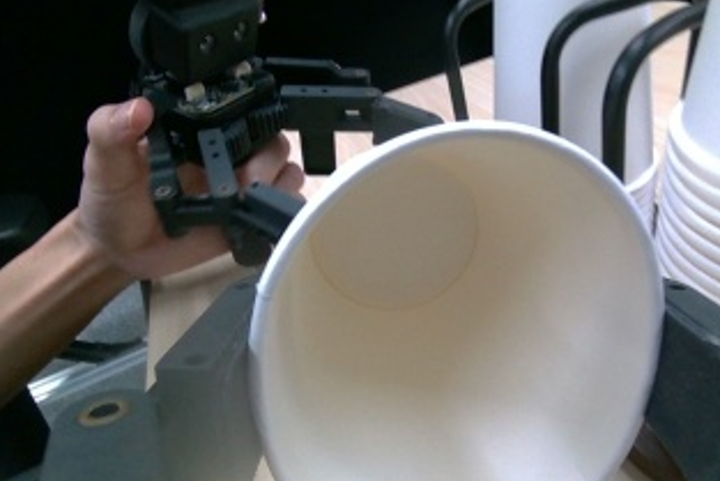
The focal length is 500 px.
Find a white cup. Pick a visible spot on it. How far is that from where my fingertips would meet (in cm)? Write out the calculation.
Where the fingertips would meet: pixel (448, 309), depth ≈ 11.2 cm
White cup: pixel (458, 288), depth ≈ 15.1 cm
Forward = object depth − fingertip depth = 15.1 − 11.2 = 3.9 cm
Right of the fingertips ≈ 0.6 cm
Down from the fingertips ≈ -0.3 cm
Straight-line distance = √(forward² + right² + down²) = √(3.9² + 0.6² + (-0.3)²) = 4.0 cm
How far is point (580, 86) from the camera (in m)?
0.181
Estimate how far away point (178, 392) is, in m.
0.065
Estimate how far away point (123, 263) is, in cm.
27.7
